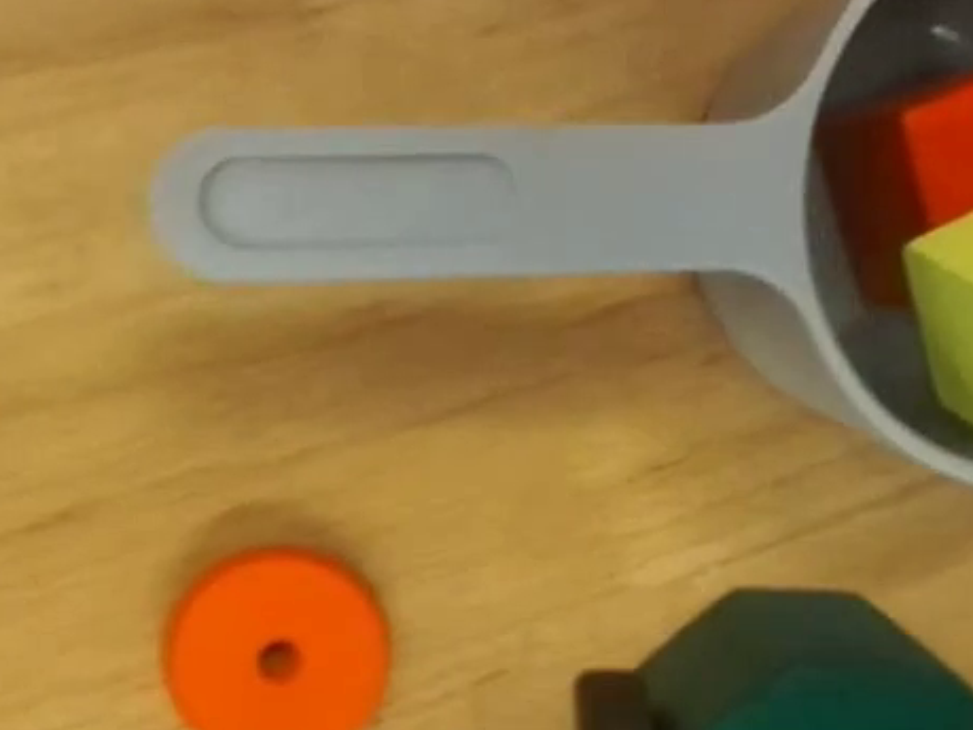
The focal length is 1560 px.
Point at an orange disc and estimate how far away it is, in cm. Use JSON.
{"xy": [282, 633], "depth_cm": 25.6}
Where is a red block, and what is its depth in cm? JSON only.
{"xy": [950, 145], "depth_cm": 24.3}
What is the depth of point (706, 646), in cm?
17.7
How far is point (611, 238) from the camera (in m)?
0.208
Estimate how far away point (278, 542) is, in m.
0.263
